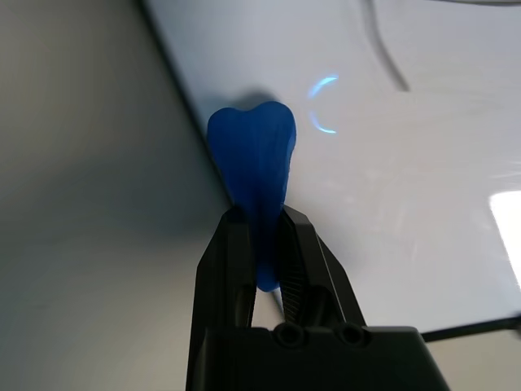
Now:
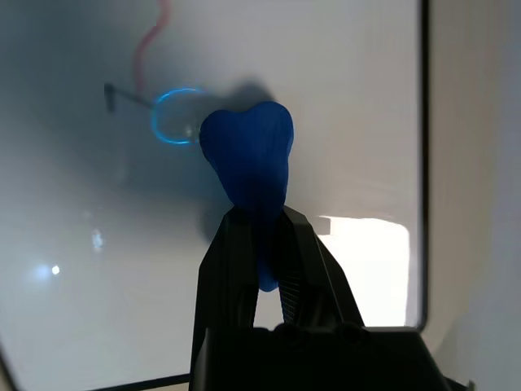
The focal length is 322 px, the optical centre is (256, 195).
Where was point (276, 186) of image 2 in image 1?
moved
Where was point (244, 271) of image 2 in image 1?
on the gripper
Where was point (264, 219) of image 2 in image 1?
moved
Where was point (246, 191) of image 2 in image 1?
moved
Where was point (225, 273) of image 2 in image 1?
on the gripper
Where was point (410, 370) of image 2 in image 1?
on the gripper
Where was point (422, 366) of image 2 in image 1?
on the gripper
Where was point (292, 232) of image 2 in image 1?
on the gripper
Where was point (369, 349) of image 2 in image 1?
on the gripper
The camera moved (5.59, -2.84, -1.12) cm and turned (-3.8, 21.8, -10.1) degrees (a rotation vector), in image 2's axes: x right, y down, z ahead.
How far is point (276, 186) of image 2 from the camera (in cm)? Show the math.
In image 1: it moved, so can't triangulate
Estimated depth ≈ 12.8 cm
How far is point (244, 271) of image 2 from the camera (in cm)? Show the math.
In image 1: it moves with the camera, so can't triangulate
Estimated depth ≈ 8.8 cm
